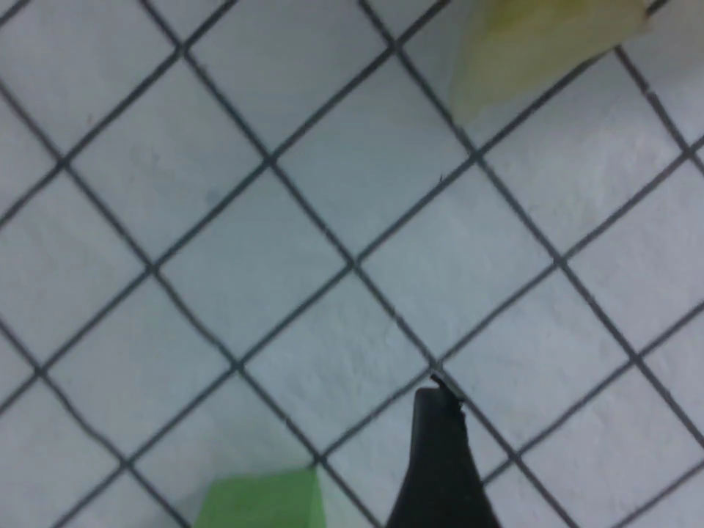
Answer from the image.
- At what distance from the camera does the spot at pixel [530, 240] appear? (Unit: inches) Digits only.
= 7.9
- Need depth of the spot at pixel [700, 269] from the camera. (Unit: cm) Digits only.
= 20.1
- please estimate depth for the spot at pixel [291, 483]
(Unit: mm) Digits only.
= 203
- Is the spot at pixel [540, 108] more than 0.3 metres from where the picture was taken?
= no
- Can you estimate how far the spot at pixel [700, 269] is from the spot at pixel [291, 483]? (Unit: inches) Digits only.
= 5.5
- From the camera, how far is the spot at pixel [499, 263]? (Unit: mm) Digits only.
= 201
